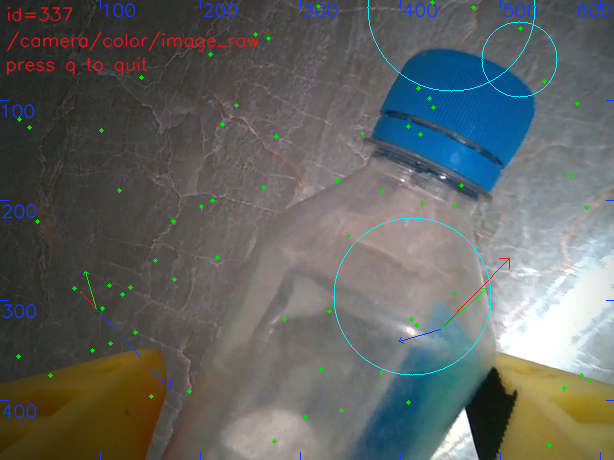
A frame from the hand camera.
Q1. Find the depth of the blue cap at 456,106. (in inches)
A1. 2.8 in

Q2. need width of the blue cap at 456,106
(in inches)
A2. 1.1 in

